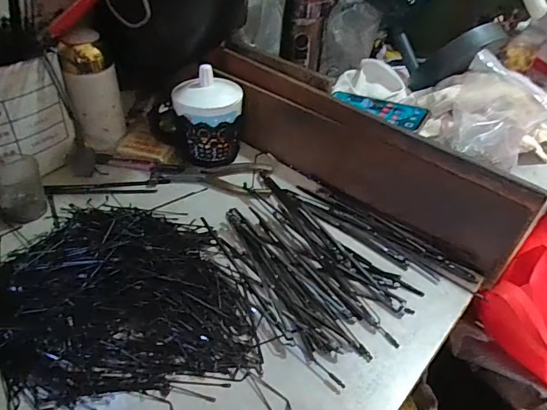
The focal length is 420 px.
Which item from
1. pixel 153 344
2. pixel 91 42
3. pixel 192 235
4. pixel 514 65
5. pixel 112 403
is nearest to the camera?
pixel 112 403

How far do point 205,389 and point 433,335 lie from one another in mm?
228

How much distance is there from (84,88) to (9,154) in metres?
0.13

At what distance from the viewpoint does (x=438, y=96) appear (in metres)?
0.67

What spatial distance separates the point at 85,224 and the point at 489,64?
0.58 m

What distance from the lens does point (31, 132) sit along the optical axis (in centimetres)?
54.7

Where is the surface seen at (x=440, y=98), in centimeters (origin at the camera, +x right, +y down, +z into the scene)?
(26.0, -16.6, 66.1)

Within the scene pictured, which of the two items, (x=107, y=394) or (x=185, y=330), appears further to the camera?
(x=185, y=330)

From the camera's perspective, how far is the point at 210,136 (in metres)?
0.58

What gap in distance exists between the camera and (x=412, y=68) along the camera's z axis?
2.528 feet

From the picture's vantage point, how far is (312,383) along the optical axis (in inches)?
14.86

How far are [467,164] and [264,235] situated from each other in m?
0.24

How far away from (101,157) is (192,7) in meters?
0.25

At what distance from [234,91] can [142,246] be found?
0.26 metres

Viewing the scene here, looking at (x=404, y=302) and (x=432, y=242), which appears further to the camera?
(x=432, y=242)

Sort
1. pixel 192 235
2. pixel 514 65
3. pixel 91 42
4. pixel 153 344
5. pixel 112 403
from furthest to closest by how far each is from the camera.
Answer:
pixel 514 65 > pixel 91 42 > pixel 192 235 > pixel 153 344 > pixel 112 403

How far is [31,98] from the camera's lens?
0.52 m

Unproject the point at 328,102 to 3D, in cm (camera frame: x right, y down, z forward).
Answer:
(7.2, -13.6, 55.9)

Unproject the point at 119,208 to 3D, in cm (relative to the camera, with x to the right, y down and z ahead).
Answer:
(-19.6, 0.5, 53.1)

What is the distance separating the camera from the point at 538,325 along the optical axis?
1.639 ft

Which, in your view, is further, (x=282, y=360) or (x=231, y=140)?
(x=231, y=140)

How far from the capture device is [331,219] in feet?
1.75

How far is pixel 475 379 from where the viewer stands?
69.3 cm
